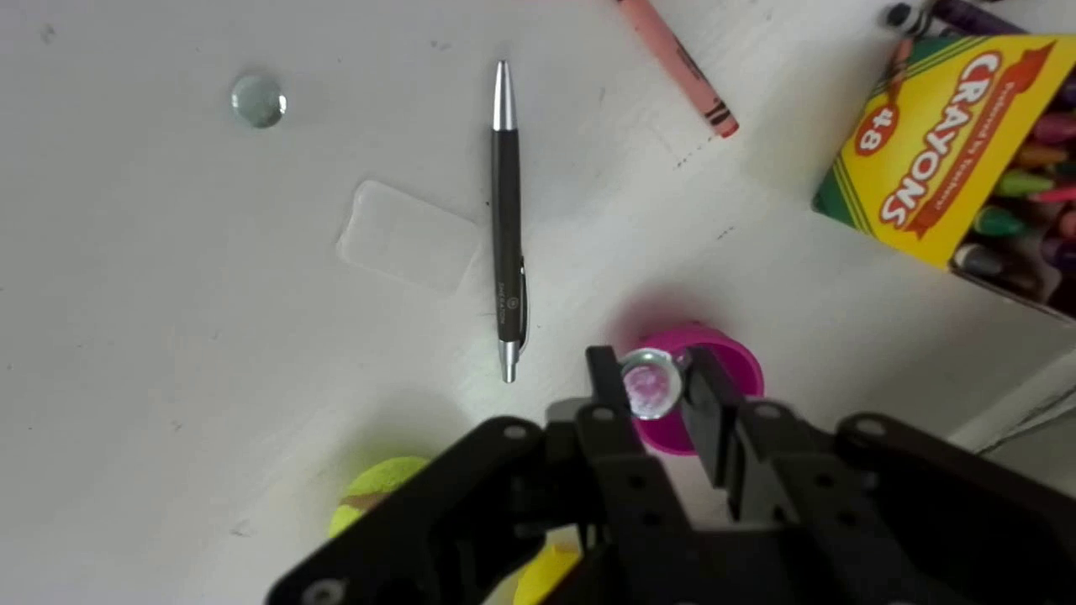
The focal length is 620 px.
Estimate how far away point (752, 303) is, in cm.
28.5
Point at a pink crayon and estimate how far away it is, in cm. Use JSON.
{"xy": [680, 71], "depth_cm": 24.0}
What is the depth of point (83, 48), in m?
0.220
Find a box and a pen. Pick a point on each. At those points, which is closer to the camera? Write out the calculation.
Box: pixel (934, 165), depth: about 20.7 cm
Pen: pixel (506, 227), depth: about 25.3 cm
Depths: 20.7 < 25.3
Answer: box
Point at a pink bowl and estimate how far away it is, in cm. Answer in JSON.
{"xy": [745, 361], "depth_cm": 25.6}
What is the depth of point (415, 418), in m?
0.292
